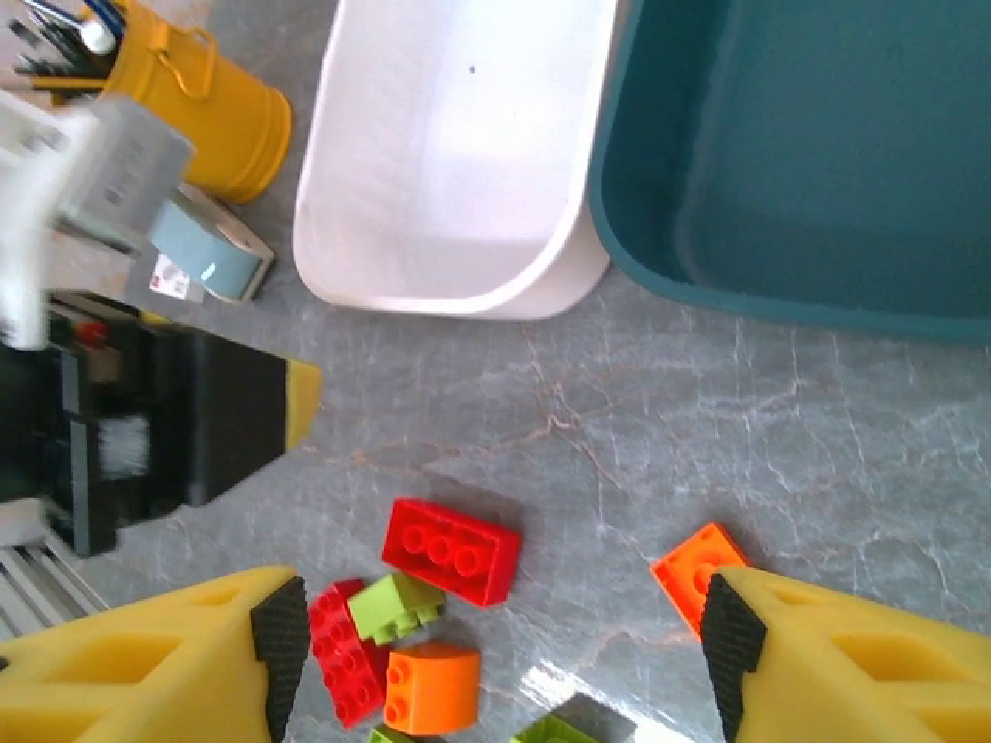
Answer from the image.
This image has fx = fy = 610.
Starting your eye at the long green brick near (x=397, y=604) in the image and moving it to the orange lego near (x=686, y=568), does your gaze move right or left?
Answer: Right.
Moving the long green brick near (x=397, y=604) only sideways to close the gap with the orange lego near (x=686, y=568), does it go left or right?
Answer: Right.
